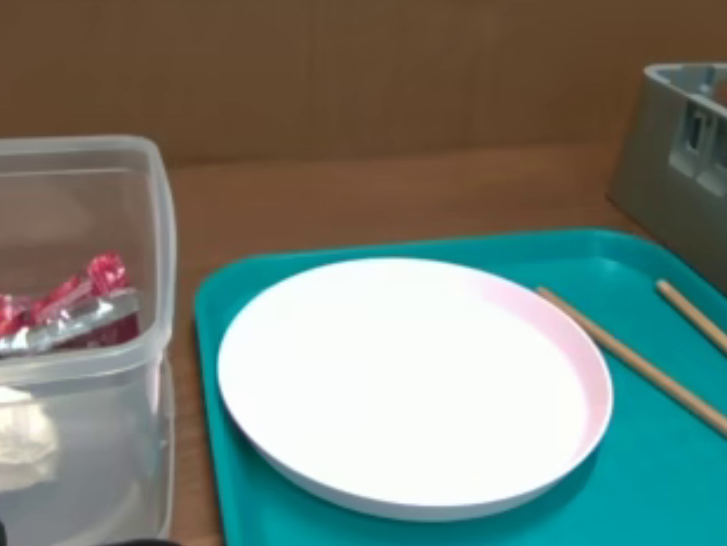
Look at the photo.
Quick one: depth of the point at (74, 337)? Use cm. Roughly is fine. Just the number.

35

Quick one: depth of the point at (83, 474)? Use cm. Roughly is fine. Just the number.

26

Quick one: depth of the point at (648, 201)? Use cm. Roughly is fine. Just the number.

55

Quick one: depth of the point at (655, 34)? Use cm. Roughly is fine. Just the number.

67

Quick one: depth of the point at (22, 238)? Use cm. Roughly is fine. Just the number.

38

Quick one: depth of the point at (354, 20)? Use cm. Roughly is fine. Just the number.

58

